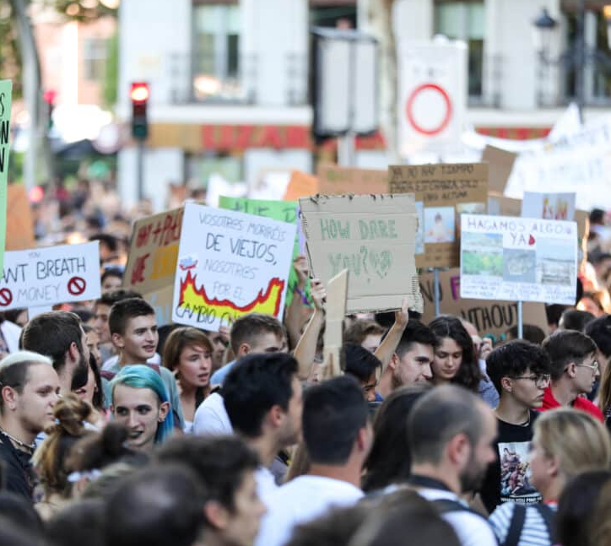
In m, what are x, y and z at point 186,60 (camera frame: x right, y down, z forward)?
(-2.89, -5.19, 63.16)

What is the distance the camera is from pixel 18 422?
10251mm

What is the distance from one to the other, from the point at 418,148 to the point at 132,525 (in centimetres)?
2223

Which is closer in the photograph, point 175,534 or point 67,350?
point 175,534

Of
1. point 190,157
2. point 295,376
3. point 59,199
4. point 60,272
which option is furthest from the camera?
point 190,157

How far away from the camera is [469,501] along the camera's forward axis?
964 cm

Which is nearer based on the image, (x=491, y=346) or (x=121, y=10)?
(x=491, y=346)

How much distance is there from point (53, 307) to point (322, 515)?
1168cm

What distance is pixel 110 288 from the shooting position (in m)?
18.7

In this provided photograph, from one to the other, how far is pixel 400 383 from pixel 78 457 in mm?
4519

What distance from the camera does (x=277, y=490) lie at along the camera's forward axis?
7771 mm

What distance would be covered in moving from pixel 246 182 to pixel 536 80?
24.8 ft

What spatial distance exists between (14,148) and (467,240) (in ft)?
175

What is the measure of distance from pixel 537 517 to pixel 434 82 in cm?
2064

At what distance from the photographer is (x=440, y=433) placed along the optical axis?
7.57 m

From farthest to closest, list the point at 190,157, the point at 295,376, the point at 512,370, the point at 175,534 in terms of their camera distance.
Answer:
1. the point at 190,157
2. the point at 512,370
3. the point at 295,376
4. the point at 175,534

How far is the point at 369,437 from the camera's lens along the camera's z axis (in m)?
8.13

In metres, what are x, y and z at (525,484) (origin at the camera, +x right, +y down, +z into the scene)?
(0.89, 0.86, 10.47)

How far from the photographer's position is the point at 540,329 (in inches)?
620

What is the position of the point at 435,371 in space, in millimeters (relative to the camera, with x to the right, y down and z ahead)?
(659, 502, 13166)

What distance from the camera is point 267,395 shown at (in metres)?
8.35

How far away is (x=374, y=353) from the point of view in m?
12.8

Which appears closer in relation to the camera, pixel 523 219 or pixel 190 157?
pixel 523 219
